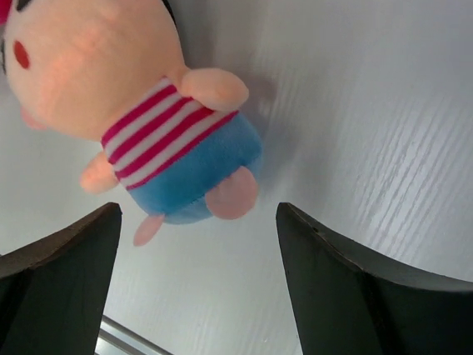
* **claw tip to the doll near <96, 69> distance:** 8 cm
